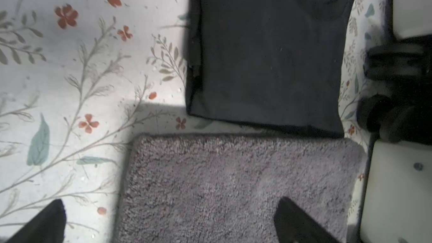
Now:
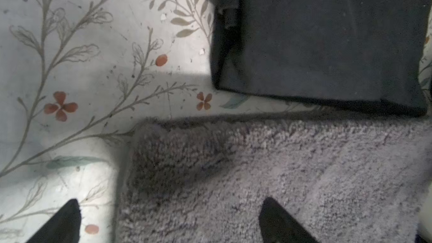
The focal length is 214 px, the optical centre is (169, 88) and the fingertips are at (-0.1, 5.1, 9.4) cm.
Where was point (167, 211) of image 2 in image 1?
[154, 190]
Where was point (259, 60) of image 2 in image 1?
[214, 97]
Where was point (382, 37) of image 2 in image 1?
[303, 82]
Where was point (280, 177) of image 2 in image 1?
[231, 175]
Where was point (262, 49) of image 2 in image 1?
[216, 90]
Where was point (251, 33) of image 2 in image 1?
[208, 80]
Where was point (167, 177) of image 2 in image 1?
[154, 167]
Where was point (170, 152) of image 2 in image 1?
[156, 150]
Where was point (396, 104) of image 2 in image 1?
[319, 129]
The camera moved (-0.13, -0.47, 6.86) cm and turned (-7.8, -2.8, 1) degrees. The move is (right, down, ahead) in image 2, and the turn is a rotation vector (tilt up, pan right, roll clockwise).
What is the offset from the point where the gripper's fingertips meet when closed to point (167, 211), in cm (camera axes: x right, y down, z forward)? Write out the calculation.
Match in image 1: (154, 190)
Lens distortion: small
Corrected for the turn = (154, 190) rotated by (7.8, 2.8, -1) degrees = (166, 156)
Disparity in y = 156 - 211 = -55 px
Pixels from centre = 156 - 88 = 68 px
Depth = (focal length * move down - pixels from centre * move ahead) / disparity = (214 * (-0.47) - 68 * 6.86) / (-55) = (-100.58 - 466.48) / (-55) = -567.06 / (-55) = 10.3 cm
Right of the camera ~ -0.1 cm
Down from the camera ~ 5.5 cm
Offset = (right, down, depth) - fingertips = (-0.1, 5.5, 10.3) - (-0.1, 5.1, 9.4) = (0.0, 0.4, 0.9) cm
Would closing now pinch that exact spot? maybe
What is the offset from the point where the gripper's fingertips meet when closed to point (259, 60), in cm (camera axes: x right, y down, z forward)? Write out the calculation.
Match in image 1: (214, 97)
Lens distortion: small
Corrected for the turn = (214, 97) rotated by (7.8, 2.8, -1) degrees = (225, 67)
Disparity in x = 225 - 259 = -34 px
Pixels from centre = 225 - 169 = 56 px
Depth = (focal length * move right - pixels from centre * move ahead) / disparity = (214 * (-0.13) - 56 * 6.86) / (-34) = (-27.82 - 384.16) / (-34) = -411.98 / (-34) = 12.1 cm
Right of the camera = (x - centre x) * depth / focal length = (259 - 169) * 12.1 / 214 = 5.1 cm
Down from the camera = (y - centre y) * depth / focal length = (60 - 88) * 12.1 / 214 = -1.6 cm
Offset = (right, down, depth) - fingertips = (5.1, -1.6, 12.1) - (-0.1, 5.1, 9.4) = (5.2, -6.7, 2.7) cm
Would closing now pinch that exact spot? no
